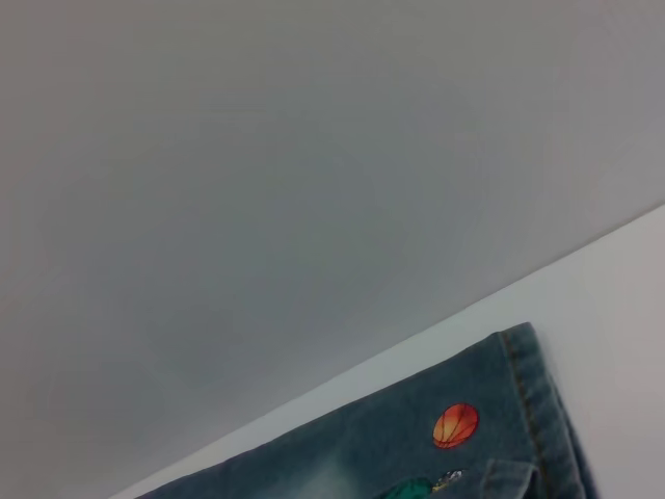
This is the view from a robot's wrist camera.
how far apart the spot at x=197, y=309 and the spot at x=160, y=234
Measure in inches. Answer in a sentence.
It comes to 2.5 inches.
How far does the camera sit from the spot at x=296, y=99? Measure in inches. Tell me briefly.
Around 13.6 inches.
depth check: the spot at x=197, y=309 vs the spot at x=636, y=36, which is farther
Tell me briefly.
Looks like the spot at x=197, y=309.
